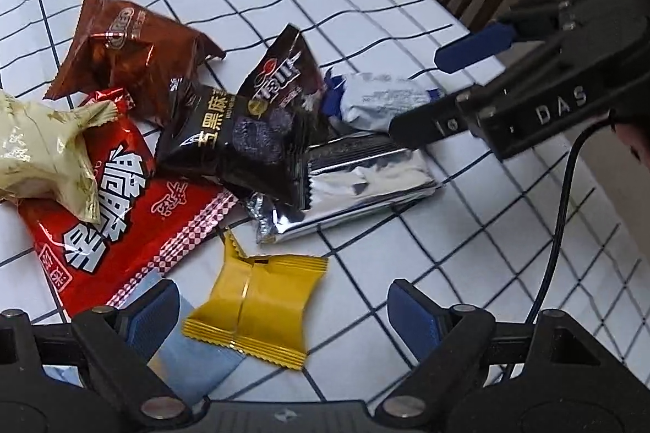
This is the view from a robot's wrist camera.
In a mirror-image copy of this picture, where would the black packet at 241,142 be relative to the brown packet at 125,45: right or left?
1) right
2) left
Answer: 2
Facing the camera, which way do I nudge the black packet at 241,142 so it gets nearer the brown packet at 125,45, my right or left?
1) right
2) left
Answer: 1
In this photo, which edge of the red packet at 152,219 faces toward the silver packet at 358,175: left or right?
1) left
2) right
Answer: 2
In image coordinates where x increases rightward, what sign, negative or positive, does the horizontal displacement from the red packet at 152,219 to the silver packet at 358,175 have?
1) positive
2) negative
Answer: 1
